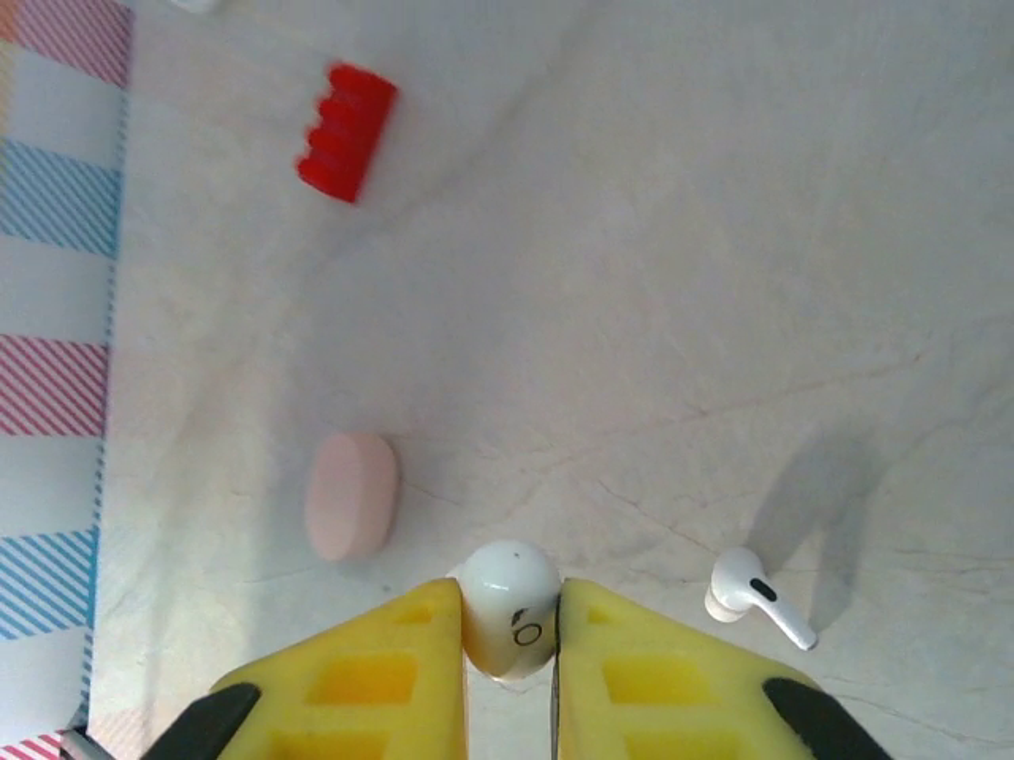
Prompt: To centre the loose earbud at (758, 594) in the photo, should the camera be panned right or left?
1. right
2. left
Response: 1

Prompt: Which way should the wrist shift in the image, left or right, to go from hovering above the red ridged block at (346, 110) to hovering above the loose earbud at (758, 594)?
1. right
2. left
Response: 1

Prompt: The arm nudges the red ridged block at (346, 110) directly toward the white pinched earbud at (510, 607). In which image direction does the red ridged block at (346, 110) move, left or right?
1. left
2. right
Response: 2

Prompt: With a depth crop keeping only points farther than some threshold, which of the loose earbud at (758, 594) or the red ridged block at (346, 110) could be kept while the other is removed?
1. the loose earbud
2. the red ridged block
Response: 2

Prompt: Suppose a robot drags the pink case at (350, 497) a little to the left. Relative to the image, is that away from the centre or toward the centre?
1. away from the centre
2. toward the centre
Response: 1

